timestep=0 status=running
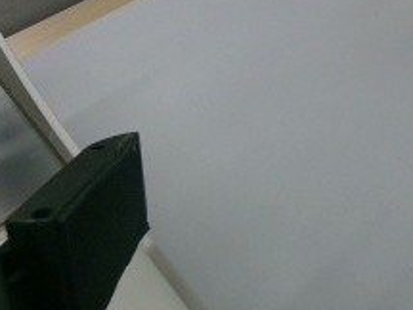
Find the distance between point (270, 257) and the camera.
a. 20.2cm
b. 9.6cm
a
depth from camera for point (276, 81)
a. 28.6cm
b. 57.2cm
a
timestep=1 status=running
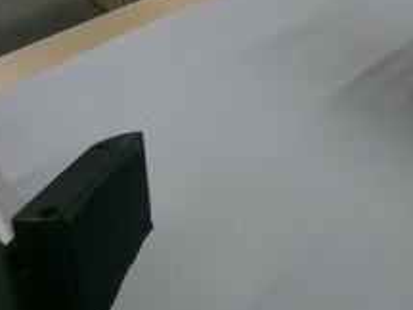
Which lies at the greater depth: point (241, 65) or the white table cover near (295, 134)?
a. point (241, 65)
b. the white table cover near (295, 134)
a
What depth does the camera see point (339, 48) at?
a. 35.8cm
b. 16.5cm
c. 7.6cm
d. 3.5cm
a
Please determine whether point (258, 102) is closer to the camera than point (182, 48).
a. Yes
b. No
a
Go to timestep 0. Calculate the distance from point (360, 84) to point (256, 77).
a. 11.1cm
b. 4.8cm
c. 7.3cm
c
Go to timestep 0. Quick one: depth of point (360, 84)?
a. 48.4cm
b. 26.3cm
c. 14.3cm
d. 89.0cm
b
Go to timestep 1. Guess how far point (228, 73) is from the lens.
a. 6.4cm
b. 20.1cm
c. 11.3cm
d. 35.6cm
d
